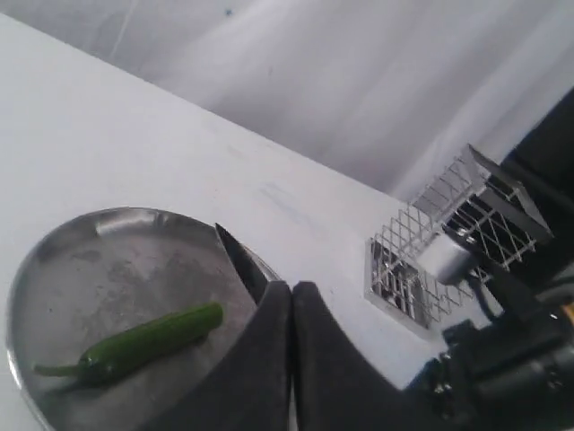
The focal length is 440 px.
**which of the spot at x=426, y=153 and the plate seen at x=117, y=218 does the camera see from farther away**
the spot at x=426, y=153

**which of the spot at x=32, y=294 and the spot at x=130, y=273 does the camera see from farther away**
the spot at x=130, y=273

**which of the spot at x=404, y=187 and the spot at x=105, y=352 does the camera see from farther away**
the spot at x=404, y=187

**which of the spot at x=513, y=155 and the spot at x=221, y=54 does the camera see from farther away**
the spot at x=513, y=155

